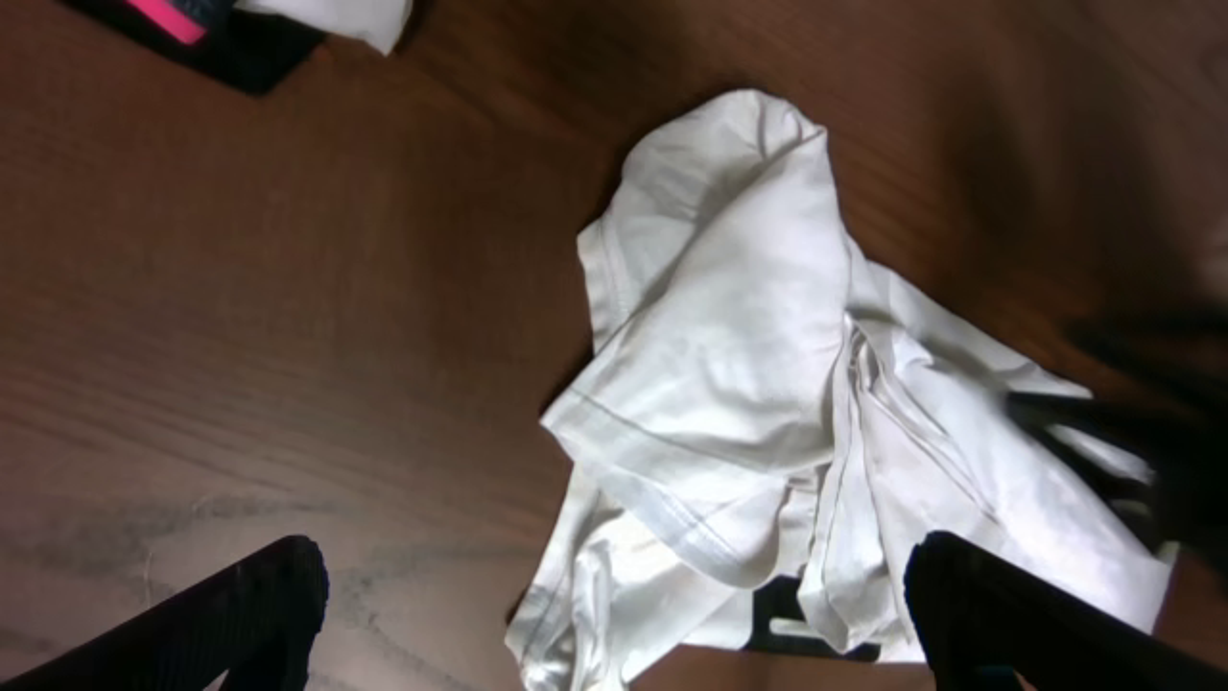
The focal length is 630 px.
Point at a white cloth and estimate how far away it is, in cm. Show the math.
Position in the image: (781, 428)
Edge pixels: (790, 105), (842, 650)
Size in the image = √((842 − 790)² + (650 − 105)²) = 547 px
Real size ≈ 28.9 cm
Depth = focal length × real size / size in the image = 630 × 28.9 / 547 = 33.3 cm
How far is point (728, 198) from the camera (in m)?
0.32
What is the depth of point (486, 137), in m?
0.29
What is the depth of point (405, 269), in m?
0.28
